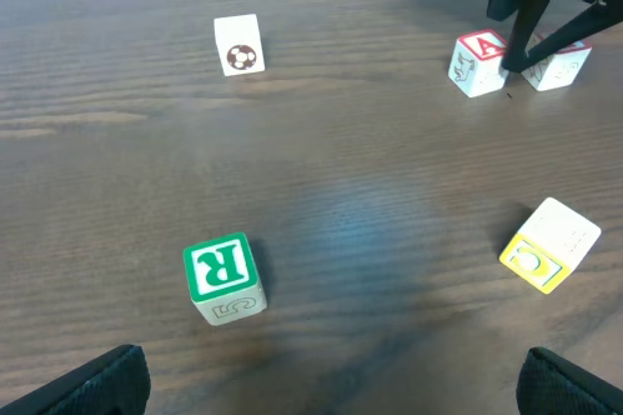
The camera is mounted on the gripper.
> Looking at the yellow-sided block located at (539,268), how wide is it?
Roughly 2.9 cm.
